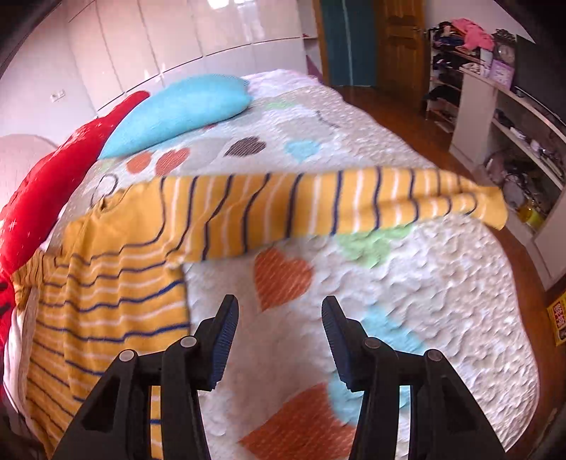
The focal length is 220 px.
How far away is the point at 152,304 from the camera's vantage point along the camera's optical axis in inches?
7.18

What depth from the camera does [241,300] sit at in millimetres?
186

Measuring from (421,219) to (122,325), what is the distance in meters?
0.335

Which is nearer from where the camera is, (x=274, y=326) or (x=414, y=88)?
(x=274, y=326)

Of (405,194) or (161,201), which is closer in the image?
(405,194)

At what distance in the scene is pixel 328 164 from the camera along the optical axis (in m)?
0.279

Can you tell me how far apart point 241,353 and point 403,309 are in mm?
137

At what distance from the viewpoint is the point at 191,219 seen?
8.76 inches

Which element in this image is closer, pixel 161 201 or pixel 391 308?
pixel 391 308

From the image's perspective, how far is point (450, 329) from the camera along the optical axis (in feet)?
0.425

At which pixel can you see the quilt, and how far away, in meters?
(424, 283), 0.161 meters

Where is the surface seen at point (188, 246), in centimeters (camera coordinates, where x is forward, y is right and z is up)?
(20.8, -9.4, -0.2)

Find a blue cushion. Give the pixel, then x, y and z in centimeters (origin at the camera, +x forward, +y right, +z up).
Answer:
[176, 109], at (39.7, -24.1, 31.3)

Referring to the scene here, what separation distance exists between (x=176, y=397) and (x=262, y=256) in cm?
16.6

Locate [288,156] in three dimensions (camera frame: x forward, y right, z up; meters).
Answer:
(0.307, 0.014, 0.129)

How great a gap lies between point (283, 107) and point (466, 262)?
48.5 centimetres

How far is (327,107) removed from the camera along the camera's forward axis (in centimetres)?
41.9

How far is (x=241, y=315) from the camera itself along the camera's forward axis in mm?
177

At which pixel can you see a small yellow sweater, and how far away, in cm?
(117,268), 22.1 cm

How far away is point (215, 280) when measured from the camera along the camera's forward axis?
20.1cm
